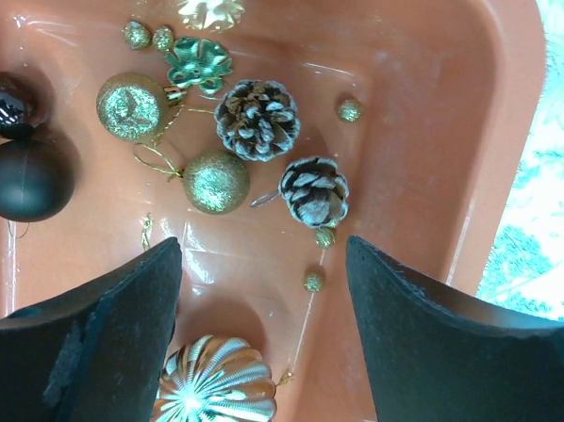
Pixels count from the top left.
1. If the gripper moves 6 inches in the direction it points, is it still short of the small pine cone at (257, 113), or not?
No
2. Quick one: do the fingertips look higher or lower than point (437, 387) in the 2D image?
Higher
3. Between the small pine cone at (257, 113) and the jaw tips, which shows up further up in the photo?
The small pine cone at (257, 113)
